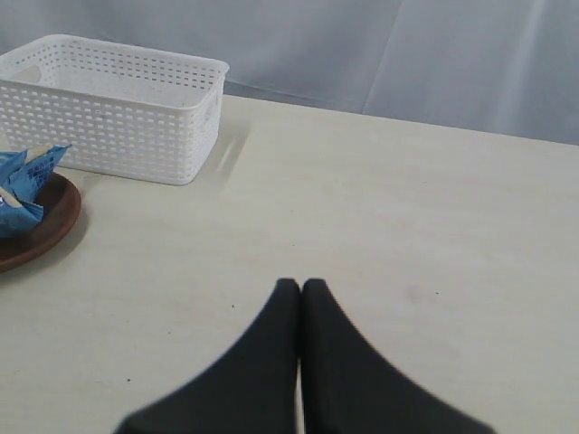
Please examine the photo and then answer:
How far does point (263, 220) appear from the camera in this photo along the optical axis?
1.426 ft

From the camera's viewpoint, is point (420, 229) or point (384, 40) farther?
point (384, 40)

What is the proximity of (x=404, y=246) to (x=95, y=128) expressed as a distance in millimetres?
316

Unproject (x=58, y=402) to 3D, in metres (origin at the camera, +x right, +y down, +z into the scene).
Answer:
(-0.137, 0.121, 0.268)

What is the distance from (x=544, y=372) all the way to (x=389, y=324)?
0.371ft

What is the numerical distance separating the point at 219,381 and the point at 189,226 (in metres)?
0.354

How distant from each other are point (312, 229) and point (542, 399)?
223mm

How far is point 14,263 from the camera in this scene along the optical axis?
33.6 centimetres

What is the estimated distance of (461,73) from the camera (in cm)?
95.6

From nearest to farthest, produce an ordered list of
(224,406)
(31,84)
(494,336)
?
(224,406) < (494,336) < (31,84)

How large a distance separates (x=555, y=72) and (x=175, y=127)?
0.851 meters

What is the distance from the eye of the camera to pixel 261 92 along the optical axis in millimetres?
1034

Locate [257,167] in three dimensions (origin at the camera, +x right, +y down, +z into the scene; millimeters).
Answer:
(-36, -36, 514)

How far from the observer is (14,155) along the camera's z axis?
0.358 meters

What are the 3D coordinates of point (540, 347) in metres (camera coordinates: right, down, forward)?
(0.194, 0.114, 0.346)

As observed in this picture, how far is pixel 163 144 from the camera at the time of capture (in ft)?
1.408

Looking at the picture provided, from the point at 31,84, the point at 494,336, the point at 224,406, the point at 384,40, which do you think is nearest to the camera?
the point at 224,406

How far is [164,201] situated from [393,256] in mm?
227

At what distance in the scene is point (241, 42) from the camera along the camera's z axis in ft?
3.177

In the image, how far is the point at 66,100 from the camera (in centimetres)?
41.2

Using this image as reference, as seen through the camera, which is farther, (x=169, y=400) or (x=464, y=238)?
(x=464, y=238)

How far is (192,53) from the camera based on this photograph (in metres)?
0.989

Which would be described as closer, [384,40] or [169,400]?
[169,400]
